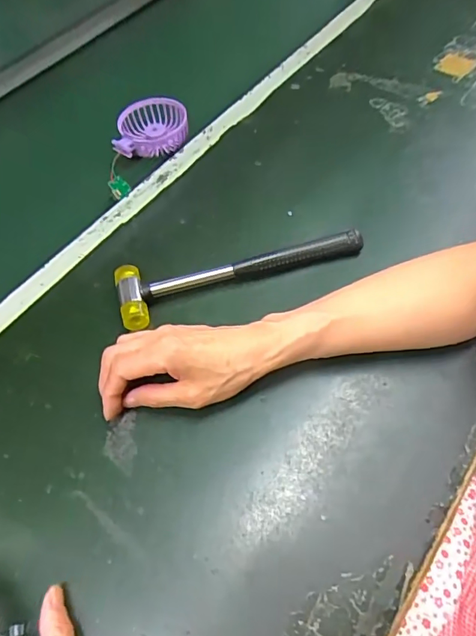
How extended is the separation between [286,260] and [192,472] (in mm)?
211

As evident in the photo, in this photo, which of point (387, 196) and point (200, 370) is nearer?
point (200, 370)

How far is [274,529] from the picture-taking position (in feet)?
1.082

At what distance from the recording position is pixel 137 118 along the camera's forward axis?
62.2cm

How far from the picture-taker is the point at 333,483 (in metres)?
0.346

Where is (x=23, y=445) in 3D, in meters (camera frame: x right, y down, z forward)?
(-0.176, 0.104, 0.376)

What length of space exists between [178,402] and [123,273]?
14.5 cm

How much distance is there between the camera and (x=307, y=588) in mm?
309

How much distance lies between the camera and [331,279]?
469 mm

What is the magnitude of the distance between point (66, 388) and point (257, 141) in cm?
35.8

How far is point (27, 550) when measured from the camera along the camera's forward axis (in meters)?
0.334

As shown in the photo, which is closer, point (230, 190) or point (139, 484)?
point (139, 484)

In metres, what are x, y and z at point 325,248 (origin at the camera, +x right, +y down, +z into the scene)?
(0.085, -0.067, 0.446)

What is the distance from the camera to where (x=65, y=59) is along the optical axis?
0.981 m

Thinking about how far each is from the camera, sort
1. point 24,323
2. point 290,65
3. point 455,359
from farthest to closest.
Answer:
point 290,65 → point 24,323 → point 455,359

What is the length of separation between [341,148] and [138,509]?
1.454ft

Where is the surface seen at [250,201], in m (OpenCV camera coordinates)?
(0.014, -0.129, 0.511)

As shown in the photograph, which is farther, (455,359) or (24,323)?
(24,323)

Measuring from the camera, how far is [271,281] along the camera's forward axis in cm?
45.3

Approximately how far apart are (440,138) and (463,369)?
0.300 metres

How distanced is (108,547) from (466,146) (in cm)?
55.0

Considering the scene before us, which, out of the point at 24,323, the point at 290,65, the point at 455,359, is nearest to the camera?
the point at 455,359

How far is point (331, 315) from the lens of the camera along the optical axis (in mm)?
368
